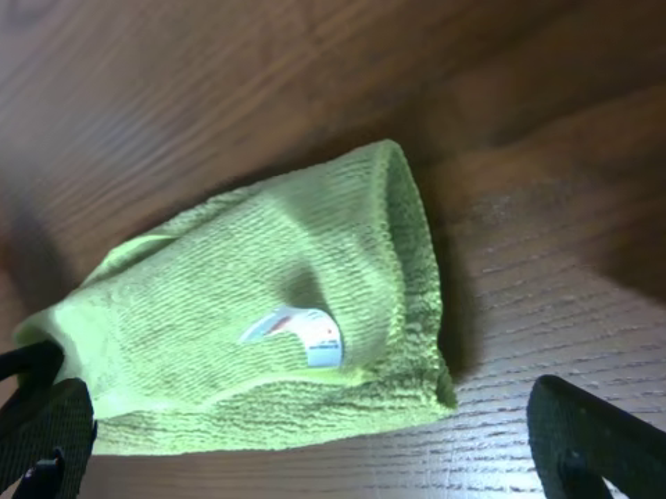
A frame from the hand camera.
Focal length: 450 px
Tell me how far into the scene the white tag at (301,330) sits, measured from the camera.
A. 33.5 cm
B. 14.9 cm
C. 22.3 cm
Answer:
B. 14.9 cm
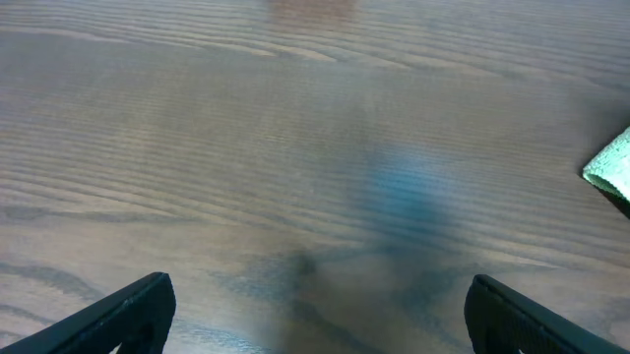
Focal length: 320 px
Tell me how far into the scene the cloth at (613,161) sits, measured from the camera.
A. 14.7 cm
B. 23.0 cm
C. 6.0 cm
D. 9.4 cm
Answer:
B. 23.0 cm
